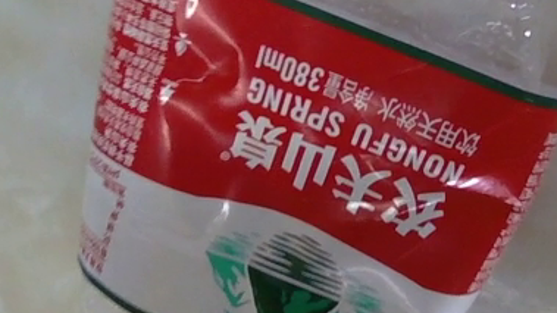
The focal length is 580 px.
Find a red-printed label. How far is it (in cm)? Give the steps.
Pixel: (244, 96)
Endpoints: (109, 49), (526, 206)
Apparent size = √((526 − 109)² + (206 − 49)²) = 446 px
Actual size ≈ 7.9 cm
Distance from the camera = focal length × actual size ÷ apparent size = 580 × 7.9 ÷ 446 = 10.3 cm
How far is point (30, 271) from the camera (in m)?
0.177
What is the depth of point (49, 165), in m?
0.161
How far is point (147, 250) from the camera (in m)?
0.107
